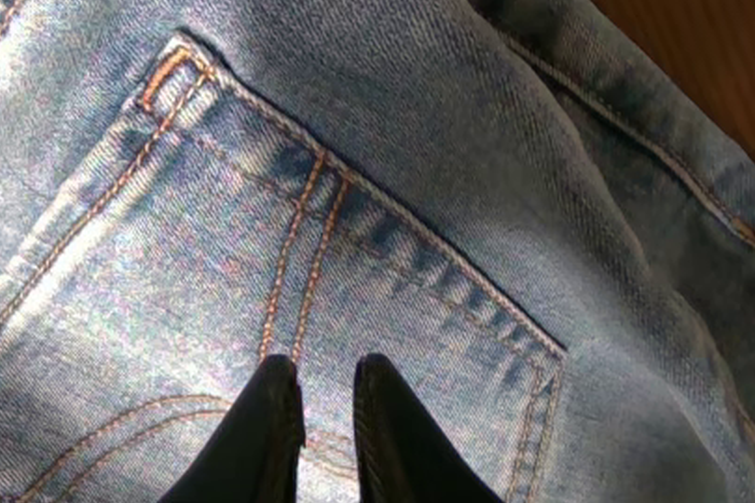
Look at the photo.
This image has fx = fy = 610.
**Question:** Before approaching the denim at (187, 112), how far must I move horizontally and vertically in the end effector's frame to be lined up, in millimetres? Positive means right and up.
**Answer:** -23, 37

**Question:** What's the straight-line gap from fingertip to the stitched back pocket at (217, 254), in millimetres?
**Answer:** 34

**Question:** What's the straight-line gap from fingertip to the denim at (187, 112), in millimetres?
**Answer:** 49

